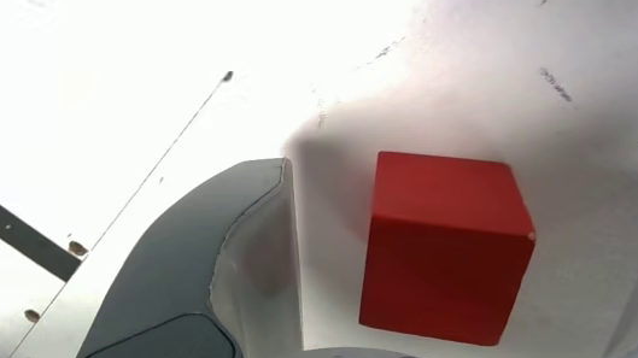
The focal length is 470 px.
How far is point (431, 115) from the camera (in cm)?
14.2
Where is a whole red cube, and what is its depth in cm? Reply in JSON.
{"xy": [445, 248], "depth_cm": 11.9}
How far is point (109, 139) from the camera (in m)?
0.17
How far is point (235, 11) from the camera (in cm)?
13.8
